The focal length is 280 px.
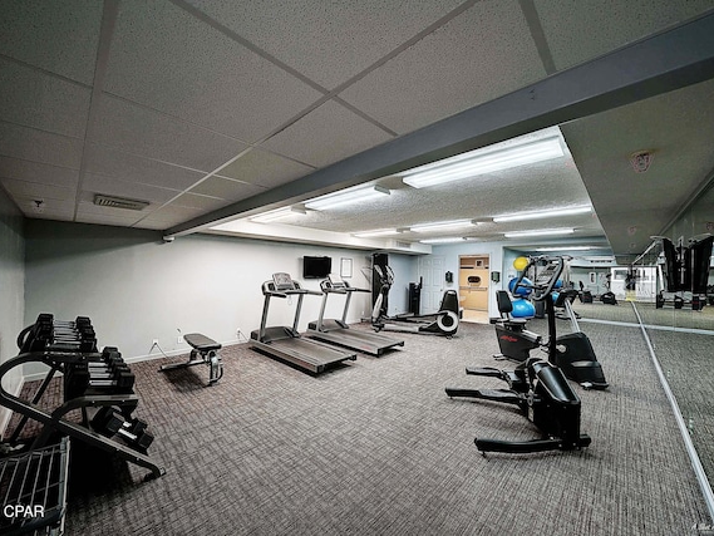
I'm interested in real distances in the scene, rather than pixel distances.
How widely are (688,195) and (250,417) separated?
478 cm

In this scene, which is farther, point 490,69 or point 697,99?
point 697,99

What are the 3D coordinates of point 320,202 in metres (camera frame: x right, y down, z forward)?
(-0.50, -0.88, 3.85)

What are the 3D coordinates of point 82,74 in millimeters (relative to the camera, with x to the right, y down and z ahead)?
(-1021, -717, 1048)

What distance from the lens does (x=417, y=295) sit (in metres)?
9.52

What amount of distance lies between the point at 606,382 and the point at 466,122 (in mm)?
4461

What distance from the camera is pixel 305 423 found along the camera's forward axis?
2.82 metres

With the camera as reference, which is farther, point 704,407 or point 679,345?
point 679,345

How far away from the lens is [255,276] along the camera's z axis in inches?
242

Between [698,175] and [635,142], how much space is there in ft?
3.63

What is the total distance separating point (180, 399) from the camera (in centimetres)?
332

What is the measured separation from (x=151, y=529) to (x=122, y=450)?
2.04 feet

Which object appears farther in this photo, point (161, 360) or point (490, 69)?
point (161, 360)

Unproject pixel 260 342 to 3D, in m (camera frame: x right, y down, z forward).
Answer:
(-1.82, 1.39, 5.34)

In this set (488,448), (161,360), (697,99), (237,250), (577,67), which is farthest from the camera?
(237,250)

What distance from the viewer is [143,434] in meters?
2.26

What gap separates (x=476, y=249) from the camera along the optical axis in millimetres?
8810

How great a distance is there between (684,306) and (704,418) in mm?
1589

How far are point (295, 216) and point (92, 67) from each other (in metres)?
3.83

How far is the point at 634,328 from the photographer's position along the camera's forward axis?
7773mm

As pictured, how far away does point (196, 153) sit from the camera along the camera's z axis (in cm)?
178

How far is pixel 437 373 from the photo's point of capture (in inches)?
168

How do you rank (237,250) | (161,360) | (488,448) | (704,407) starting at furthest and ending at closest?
(237,250)
(161,360)
(704,407)
(488,448)
